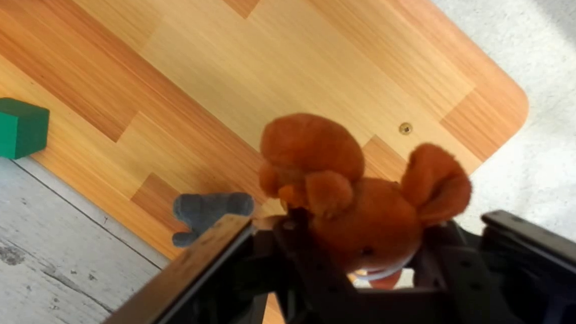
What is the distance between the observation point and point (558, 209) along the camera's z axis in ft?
2.726

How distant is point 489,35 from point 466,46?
2.033ft

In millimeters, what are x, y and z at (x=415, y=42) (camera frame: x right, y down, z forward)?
(80, -75, 233)

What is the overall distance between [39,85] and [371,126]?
0.235 metres

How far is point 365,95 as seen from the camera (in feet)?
0.805

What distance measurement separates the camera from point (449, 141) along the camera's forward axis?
0.814 feet

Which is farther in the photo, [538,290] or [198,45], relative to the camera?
[198,45]

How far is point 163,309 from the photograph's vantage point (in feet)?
0.279

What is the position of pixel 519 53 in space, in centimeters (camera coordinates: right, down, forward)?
(46.7, -21.8, 74.9)

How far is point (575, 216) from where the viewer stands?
0.831 metres

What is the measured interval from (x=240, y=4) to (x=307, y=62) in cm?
5.5

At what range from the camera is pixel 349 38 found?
23.6 cm

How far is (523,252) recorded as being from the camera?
116 millimetres

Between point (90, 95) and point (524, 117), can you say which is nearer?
point (524, 117)

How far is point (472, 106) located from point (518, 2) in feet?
2.116

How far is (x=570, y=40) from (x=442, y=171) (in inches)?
32.31

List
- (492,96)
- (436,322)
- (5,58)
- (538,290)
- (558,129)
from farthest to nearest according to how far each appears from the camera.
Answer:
(558,129)
(5,58)
(492,96)
(538,290)
(436,322)

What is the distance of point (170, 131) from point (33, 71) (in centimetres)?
10.3

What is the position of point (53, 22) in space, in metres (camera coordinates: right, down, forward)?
(-0.157, -0.093, 0.250)

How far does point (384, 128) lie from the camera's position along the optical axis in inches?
9.86

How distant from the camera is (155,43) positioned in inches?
9.76

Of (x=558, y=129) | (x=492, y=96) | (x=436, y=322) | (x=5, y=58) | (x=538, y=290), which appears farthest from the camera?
(x=558, y=129)
